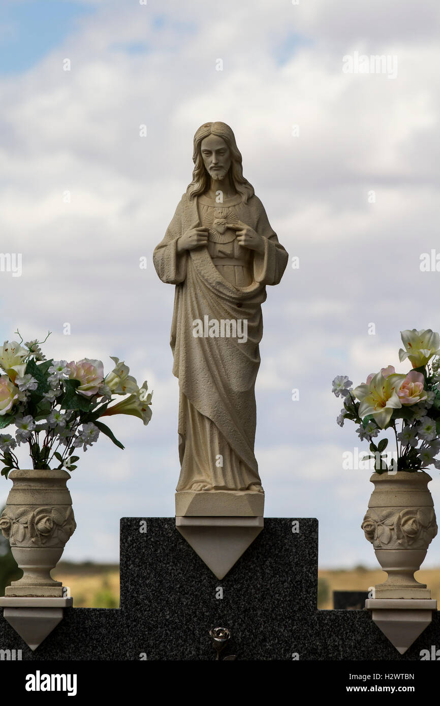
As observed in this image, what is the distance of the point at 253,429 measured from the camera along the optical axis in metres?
8.00

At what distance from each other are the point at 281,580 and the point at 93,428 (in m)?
1.69

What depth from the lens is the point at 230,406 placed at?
7918mm

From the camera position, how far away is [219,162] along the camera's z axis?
323 inches

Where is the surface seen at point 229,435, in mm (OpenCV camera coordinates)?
(66, 579, 7867)

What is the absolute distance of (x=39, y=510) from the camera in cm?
771

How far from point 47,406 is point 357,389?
218 centimetres

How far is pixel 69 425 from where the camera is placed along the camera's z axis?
7.89 meters

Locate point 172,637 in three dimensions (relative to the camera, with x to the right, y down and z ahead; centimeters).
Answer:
(-33, 195, 766)

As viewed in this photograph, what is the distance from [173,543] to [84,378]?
132 centimetres

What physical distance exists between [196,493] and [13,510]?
1.28m

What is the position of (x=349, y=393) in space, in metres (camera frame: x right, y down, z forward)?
(0.92, 0.29, 7.91)

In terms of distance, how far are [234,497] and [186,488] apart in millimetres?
381

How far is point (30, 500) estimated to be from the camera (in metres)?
7.75

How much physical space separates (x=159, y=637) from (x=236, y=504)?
41.4 inches

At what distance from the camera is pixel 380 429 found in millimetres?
7824

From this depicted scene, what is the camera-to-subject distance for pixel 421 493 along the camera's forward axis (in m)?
7.72
